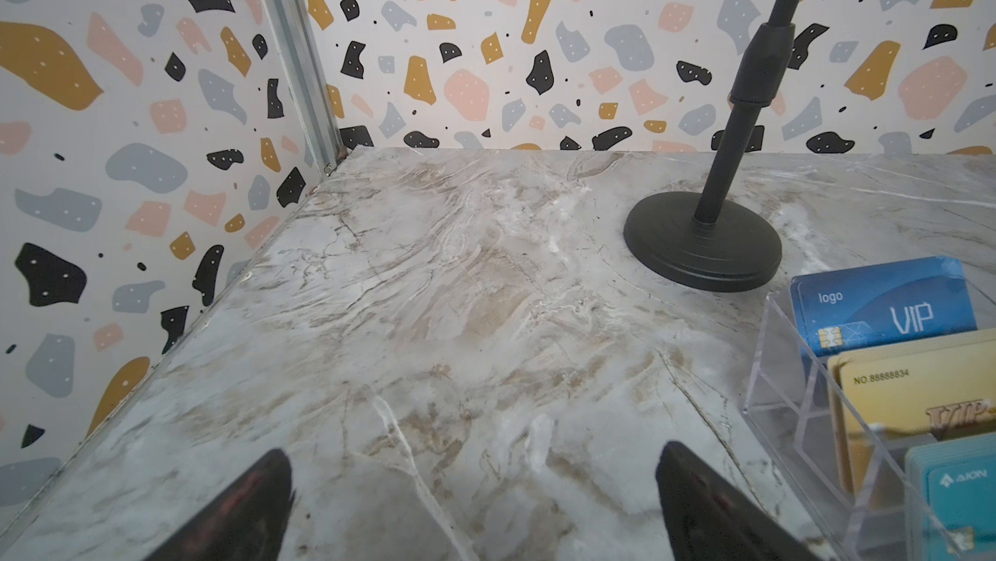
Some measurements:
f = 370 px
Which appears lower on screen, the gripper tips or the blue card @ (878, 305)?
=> The gripper tips
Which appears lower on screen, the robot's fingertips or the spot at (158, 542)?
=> The spot at (158, 542)
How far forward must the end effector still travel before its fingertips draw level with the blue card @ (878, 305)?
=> Roughly 8.5 cm
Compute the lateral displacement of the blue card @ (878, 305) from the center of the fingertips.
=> 19.5 cm right
